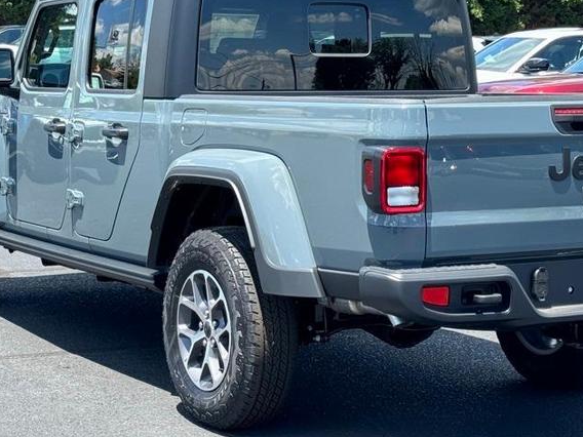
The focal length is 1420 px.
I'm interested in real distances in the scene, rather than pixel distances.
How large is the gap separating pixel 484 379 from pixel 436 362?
397 millimetres

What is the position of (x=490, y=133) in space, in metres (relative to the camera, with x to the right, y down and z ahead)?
(0.73, -0.31, 5.22)

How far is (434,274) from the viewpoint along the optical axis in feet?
16.7

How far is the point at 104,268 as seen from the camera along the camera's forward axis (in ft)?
22.2

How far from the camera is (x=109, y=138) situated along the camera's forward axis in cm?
675

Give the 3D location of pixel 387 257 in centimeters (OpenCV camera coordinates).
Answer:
(35, 14, 518)

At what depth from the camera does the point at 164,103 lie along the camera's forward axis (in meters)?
6.39

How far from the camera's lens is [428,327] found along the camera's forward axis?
5.64 metres

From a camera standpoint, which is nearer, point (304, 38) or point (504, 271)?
point (504, 271)

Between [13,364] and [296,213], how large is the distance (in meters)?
2.29

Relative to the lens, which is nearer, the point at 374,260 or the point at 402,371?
the point at 374,260

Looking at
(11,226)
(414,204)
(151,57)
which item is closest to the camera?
(414,204)

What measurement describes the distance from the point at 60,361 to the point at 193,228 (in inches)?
50.1

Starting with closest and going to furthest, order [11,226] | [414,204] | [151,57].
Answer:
[414,204] → [151,57] → [11,226]

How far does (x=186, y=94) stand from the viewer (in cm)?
645

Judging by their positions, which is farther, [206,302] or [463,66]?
[463,66]

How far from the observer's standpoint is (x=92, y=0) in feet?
23.7

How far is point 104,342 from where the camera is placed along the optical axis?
7732 mm

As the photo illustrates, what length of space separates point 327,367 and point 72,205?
1536 millimetres

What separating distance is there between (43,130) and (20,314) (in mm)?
1457

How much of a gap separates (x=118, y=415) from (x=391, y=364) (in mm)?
1723

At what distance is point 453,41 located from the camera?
724 cm

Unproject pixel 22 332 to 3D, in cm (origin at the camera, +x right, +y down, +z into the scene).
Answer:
(-150, 64, 793)
